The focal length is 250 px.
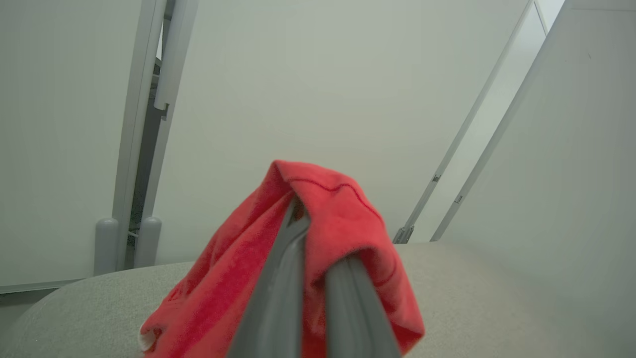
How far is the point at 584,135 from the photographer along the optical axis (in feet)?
2.157

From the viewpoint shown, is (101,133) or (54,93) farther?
(101,133)

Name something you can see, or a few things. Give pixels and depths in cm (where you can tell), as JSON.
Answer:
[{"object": "clothing", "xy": [342, 209]}, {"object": "grey seat", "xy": [472, 289], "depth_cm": 49.9}]

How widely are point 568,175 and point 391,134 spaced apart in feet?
1.757

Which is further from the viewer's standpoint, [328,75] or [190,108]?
[328,75]

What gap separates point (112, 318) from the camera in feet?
0.765

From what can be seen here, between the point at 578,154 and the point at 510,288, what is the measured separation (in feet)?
1.504

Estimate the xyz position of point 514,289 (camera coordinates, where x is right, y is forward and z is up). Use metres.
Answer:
(0.480, 0.568, -0.272)

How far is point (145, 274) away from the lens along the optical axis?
0.309 meters

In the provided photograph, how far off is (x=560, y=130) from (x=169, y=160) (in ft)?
3.566

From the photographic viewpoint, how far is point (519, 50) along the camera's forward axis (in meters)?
0.844

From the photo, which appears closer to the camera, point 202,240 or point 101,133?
point 101,133

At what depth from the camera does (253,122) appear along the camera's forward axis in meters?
0.566

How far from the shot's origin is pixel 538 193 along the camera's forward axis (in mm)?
754

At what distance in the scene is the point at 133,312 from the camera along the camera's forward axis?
0.245 m

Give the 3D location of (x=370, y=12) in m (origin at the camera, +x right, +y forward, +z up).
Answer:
(0.132, 0.585, 0.403)

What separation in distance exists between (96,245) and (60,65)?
0.359m

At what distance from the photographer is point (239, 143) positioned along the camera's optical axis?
0.573 meters
